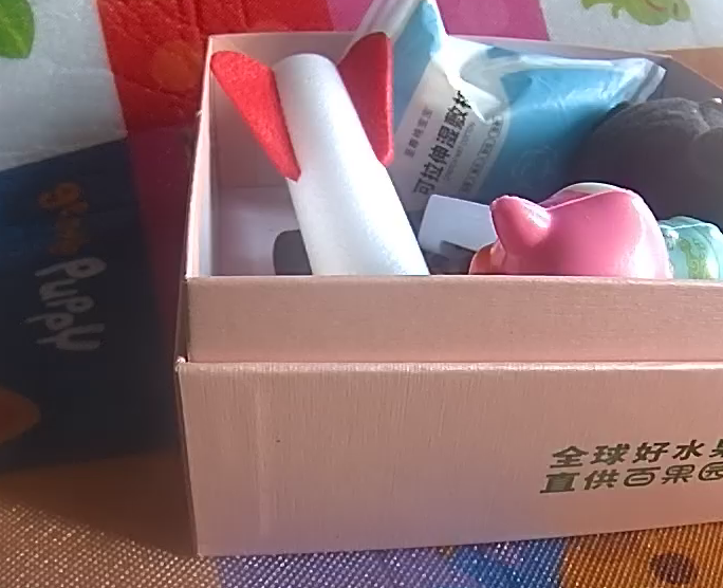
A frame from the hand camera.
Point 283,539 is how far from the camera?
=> 0.161 meters.
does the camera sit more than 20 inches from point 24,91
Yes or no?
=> No.
